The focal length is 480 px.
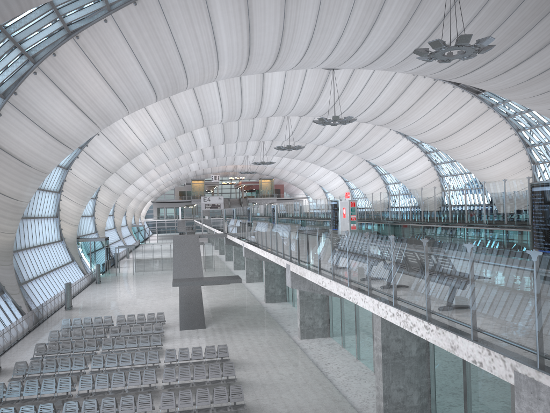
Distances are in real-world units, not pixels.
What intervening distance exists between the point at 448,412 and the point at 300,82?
35.9 metres

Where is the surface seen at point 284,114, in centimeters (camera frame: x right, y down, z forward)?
(103, -1003, 5216)

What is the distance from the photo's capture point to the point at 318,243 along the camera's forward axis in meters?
10.8

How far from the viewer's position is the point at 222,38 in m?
27.1

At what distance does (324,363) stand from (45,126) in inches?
756

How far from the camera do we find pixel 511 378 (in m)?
4.61

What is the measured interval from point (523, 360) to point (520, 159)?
53.5m

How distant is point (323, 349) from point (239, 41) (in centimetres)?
1776

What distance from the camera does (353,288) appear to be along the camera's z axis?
8734 mm

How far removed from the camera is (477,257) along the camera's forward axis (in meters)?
5.06

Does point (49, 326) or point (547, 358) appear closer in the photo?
point (547, 358)

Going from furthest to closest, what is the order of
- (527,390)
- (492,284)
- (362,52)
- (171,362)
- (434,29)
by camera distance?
(362,52)
(434,29)
(171,362)
(492,284)
(527,390)

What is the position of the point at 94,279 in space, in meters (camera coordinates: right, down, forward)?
(-18.31, 7.40, 48.41)

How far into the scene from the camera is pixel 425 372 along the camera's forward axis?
14.6 meters

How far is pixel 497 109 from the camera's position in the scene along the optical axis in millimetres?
47979

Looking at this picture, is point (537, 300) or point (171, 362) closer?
point (537, 300)

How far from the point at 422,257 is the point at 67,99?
79.6ft

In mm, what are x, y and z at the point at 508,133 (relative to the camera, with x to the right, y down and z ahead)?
(24465, -7629, 49933)

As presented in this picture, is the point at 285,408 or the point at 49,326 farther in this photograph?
the point at 49,326

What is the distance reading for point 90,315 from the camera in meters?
30.8

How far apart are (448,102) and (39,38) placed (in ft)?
127

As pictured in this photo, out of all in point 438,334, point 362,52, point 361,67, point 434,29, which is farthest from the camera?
point 361,67

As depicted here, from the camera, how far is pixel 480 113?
4868 cm
